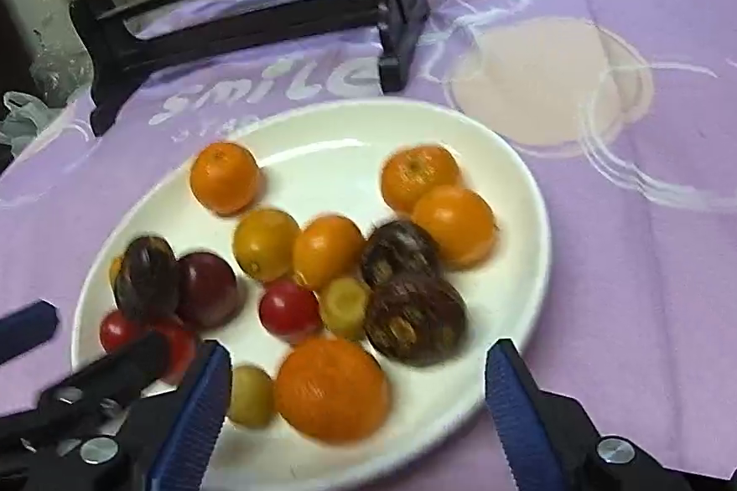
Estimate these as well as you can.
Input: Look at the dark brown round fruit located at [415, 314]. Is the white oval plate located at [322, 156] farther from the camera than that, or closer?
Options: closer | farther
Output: farther
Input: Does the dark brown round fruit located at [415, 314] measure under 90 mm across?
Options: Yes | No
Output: Yes
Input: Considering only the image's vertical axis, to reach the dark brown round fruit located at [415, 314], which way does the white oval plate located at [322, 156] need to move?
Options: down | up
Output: down
